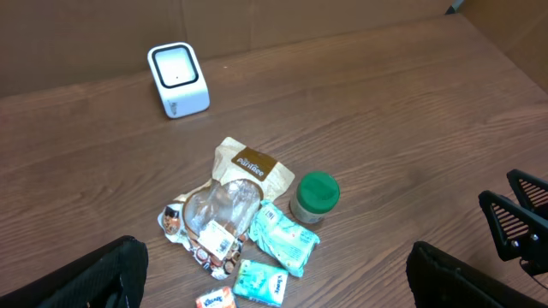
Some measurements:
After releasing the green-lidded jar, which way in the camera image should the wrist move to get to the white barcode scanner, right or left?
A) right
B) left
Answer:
B
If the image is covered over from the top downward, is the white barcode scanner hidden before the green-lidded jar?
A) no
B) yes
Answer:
B
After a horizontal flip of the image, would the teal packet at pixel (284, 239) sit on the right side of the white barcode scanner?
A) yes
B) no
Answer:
B
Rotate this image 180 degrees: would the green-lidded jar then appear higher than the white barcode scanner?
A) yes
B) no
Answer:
A
